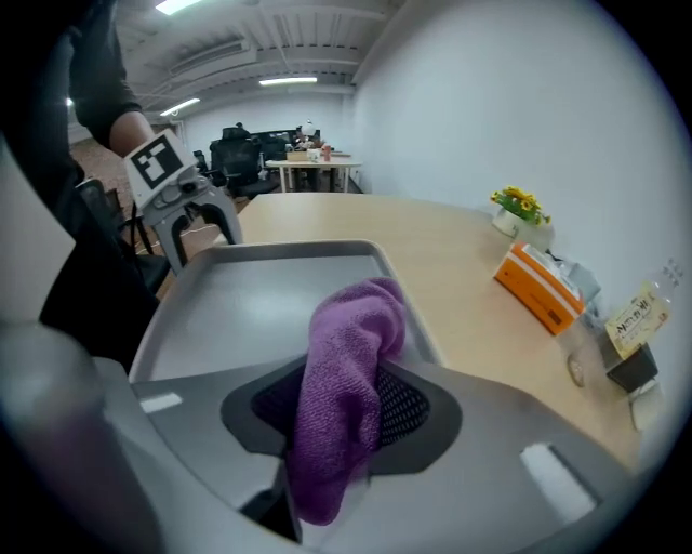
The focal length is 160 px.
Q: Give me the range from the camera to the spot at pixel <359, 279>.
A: 19.2 centimetres.
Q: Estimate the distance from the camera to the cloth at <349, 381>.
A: 7.0 centimetres.
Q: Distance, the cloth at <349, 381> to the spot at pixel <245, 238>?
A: 29.7 centimetres.
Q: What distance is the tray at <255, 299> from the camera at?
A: 16.1 centimetres.
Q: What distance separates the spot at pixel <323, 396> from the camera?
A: 6.6 centimetres.
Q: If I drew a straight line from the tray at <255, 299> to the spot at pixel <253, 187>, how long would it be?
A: 221.2 centimetres.
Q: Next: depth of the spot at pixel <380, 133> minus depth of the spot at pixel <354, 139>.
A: -132.0 centimetres.
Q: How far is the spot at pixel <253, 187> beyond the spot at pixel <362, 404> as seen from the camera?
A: 168.3 centimetres.
